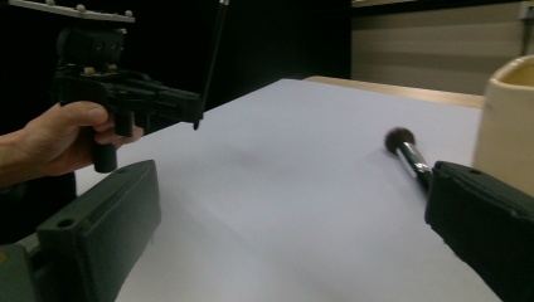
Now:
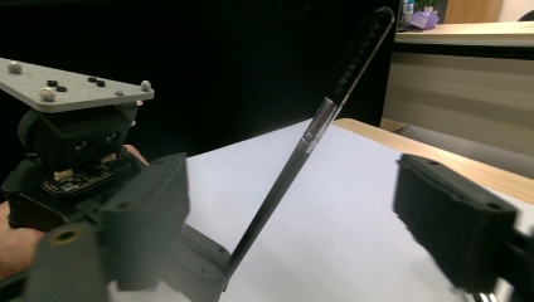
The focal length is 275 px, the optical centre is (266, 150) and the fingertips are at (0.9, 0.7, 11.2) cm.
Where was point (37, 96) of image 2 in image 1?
[74, 10]
